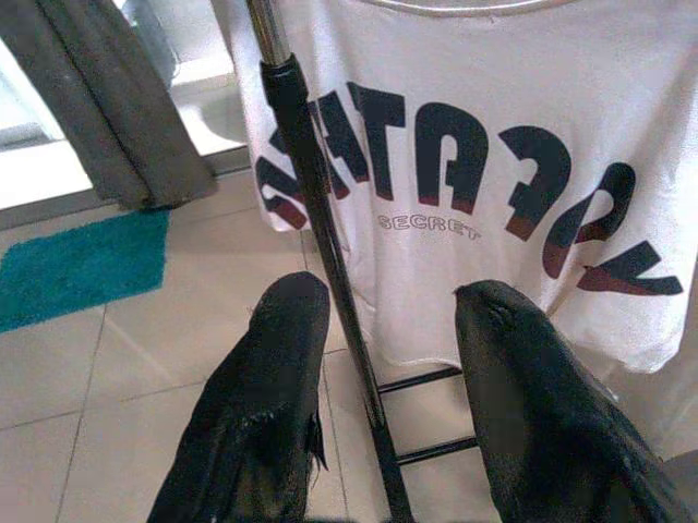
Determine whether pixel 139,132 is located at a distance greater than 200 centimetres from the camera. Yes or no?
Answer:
no
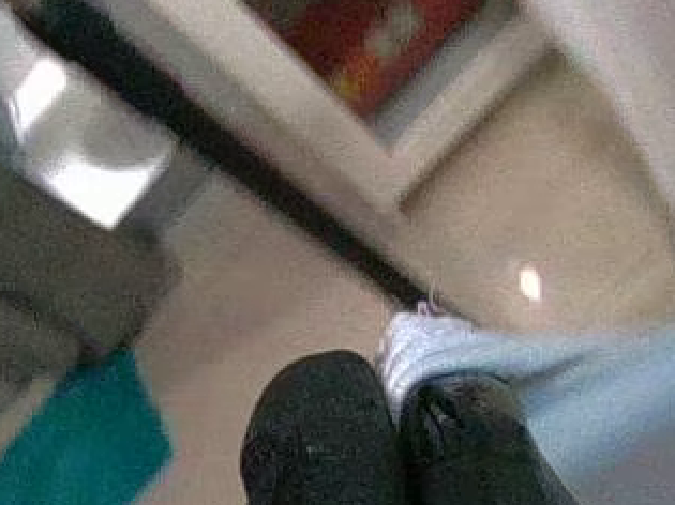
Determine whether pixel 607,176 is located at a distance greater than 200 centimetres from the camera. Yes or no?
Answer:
no
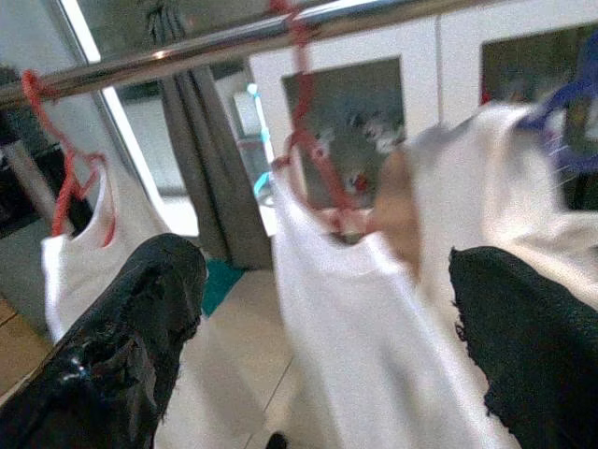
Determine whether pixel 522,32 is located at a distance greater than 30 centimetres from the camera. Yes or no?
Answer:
yes
